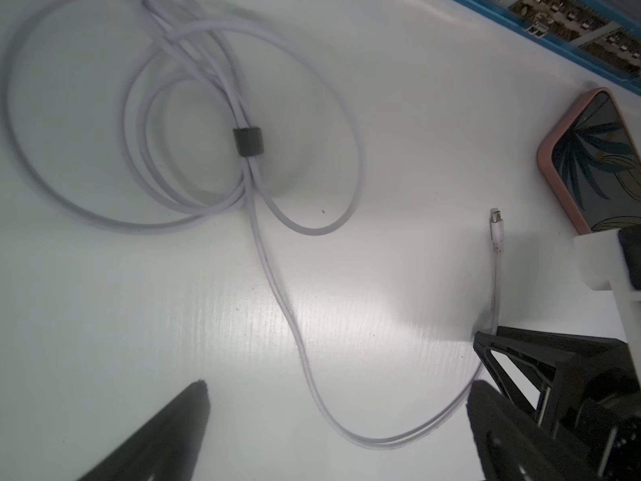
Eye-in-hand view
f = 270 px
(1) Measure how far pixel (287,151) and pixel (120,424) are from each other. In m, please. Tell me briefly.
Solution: Estimated: 0.197 metres.
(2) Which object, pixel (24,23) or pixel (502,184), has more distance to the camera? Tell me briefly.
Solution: Pixel (502,184) lies farther out.
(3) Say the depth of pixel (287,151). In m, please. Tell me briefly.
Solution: It's about 0.172 metres away.
